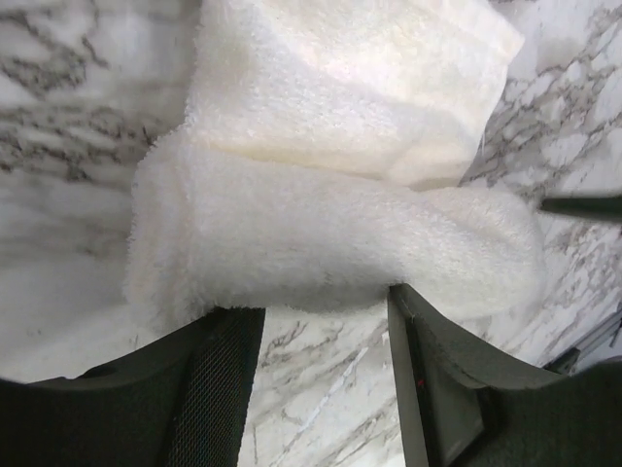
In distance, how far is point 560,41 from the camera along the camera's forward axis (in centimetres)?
25.0

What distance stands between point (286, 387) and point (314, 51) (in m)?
0.163

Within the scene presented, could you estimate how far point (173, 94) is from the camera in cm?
13.2

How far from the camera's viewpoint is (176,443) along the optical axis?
71 mm

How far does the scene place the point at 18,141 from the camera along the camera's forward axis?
0.377 ft

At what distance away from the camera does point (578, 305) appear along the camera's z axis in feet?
1.691

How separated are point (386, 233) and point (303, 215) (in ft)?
0.093

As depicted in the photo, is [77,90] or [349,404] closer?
[77,90]

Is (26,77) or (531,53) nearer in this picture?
(26,77)

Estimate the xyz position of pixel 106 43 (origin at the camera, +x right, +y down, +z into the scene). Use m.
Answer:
(-0.054, -0.051, 0.117)

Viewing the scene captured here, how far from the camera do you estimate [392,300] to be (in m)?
0.133

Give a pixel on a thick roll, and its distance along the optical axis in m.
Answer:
(319, 243), 0.124 m

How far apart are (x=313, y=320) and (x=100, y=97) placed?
0.446 feet

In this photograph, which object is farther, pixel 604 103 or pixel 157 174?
pixel 604 103

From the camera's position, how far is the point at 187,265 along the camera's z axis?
0.112 meters

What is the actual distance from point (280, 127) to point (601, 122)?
0.332 metres

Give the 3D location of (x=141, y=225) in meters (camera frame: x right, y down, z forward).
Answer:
(-0.047, -0.002, 0.123)

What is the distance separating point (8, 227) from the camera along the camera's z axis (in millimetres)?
121
